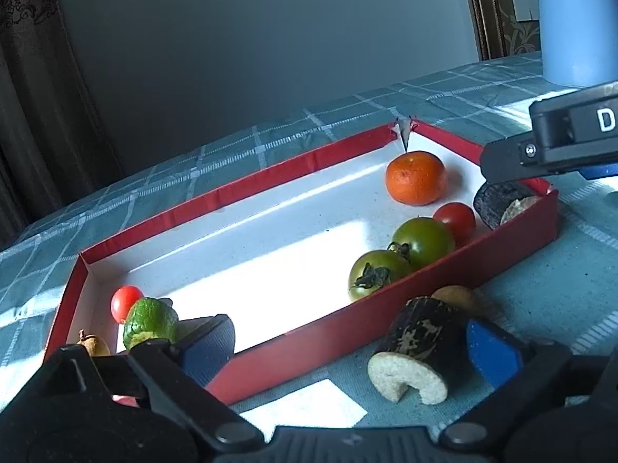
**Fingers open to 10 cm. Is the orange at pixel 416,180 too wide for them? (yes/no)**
No.

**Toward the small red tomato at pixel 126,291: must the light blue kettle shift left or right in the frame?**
Left.

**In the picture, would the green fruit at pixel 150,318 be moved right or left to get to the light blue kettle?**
Right.

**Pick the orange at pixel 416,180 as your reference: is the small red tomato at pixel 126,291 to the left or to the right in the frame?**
Left.

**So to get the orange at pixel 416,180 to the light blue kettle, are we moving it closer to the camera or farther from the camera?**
Farther.

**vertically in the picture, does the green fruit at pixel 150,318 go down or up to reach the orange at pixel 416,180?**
Up.

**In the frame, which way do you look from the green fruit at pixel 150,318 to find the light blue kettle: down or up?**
Up.

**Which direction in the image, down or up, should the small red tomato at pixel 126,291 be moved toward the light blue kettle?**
Up.

